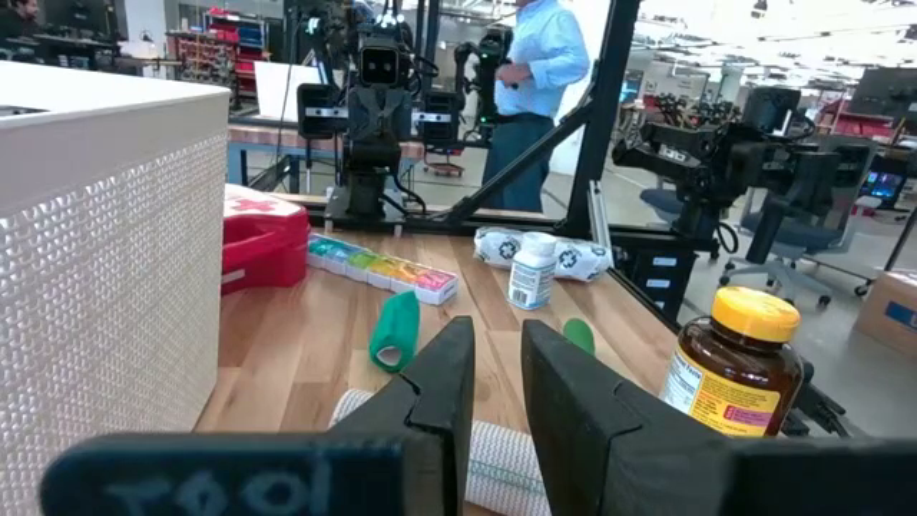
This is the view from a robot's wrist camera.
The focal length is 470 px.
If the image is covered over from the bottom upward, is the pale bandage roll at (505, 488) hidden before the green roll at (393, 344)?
Yes
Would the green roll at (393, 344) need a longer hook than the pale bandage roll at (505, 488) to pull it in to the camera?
Yes
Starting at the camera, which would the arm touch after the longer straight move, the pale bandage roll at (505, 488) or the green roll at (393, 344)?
The green roll
